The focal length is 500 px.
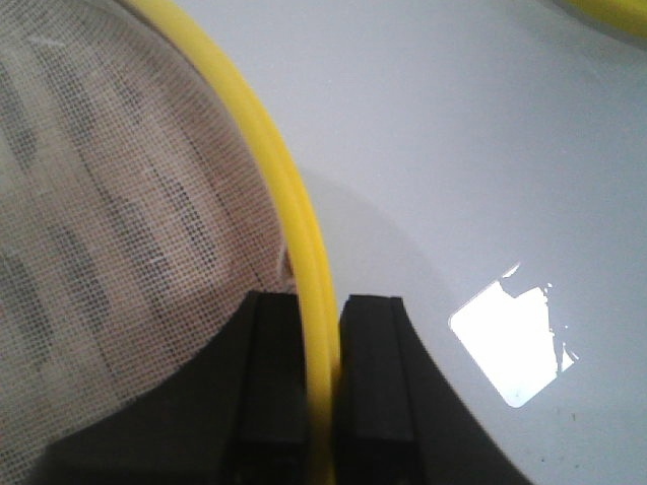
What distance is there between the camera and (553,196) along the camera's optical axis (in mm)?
236

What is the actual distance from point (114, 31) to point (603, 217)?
22.0 cm

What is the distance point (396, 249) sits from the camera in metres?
0.23

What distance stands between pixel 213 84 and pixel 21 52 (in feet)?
0.27

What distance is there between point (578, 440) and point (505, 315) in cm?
6.3

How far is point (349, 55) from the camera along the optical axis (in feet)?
0.77

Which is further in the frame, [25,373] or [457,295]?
[457,295]

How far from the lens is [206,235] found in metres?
0.14

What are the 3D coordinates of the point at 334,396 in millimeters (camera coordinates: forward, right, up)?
(92, 2, -28)

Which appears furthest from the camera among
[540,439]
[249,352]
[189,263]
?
[540,439]

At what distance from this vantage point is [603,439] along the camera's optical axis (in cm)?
22.8

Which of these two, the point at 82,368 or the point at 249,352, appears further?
the point at 82,368

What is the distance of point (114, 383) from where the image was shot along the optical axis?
0.467ft

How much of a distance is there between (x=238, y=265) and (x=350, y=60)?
13.7cm

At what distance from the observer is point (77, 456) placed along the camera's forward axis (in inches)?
2.45

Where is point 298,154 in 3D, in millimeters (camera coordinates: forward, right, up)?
(231, -12, 41)

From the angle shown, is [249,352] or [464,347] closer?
[249,352]

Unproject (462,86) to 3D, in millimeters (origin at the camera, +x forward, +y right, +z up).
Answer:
(238, 67, 75)

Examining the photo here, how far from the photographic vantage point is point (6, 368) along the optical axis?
5.67 inches

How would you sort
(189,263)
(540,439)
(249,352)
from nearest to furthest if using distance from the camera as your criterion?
1. (249,352)
2. (189,263)
3. (540,439)

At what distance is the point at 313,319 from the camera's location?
0.309 ft

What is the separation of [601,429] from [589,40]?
7.27 inches

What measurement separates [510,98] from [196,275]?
177mm
